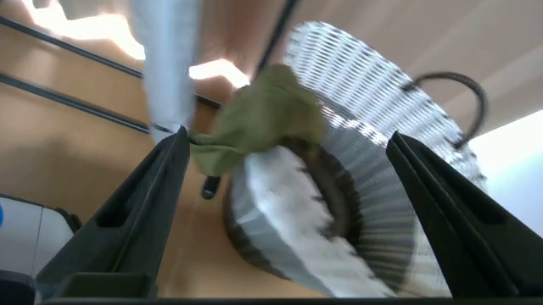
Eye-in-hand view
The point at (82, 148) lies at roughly 654 millimetres from the camera.
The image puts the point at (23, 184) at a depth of 593 millimetres.
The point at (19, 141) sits 612 millimetres from the camera.
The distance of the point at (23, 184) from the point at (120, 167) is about 194 millimetres.
